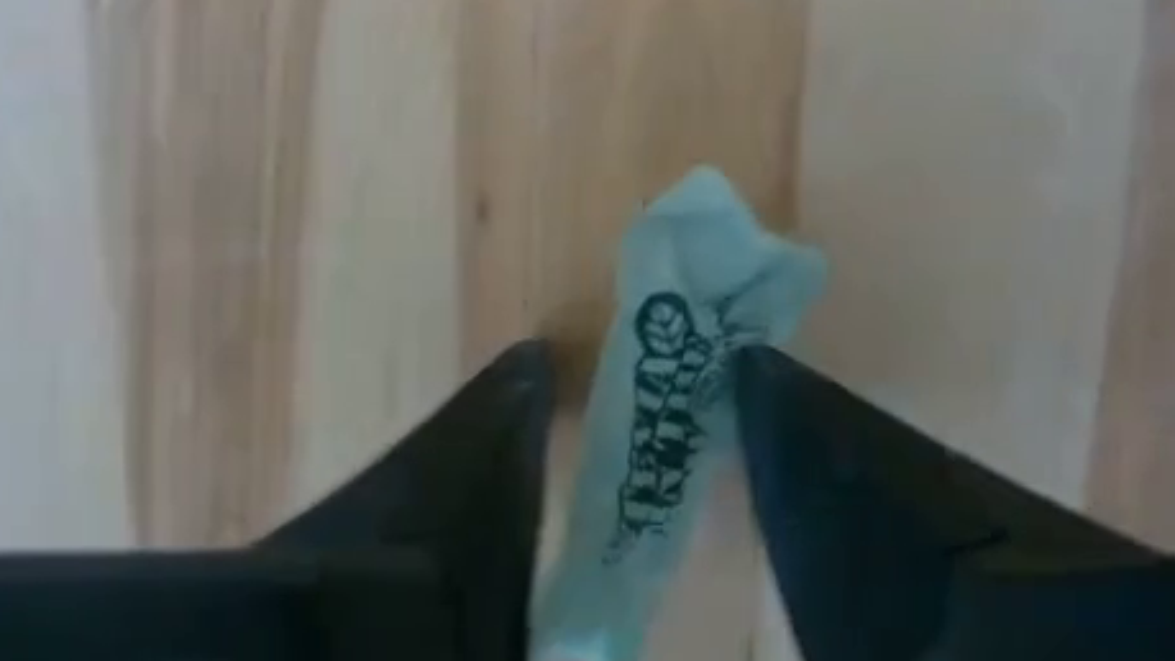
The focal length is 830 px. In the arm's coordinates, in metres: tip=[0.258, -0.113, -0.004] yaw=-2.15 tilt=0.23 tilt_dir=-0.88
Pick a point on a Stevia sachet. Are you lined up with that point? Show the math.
Stevia sachet: at (669, 406)
Spot straight below the gripper: (644, 380)
Gap right in the picture ≈ 0.000 m
Gap up in the picture ≈ 0.001 m
Picture right, in the arm's axes = (cos(yaw), sin(yaw)) = (cos(-2.15), sin(-2.15)) = (-0.547, -0.837)
Picture up, in the arm's axes = (-sin(yaw), cos(yaw)) = (0.837, -0.547)
Move = gap right × picture right + gap up × picture up = 0.000 × (-0.547, -0.837) + 0.001 × (0.837, -0.547) = (0.001, -0.001) m
Goal = tip + move = (0.258, -0.113) + (0.001, -0.001) = (0.259, -0.114) m
Distance to move = √(0.001² + (-0.001)²) = 0.001 m
Lined up (within 0.02 m)? 0.001 < 0.02, so yes
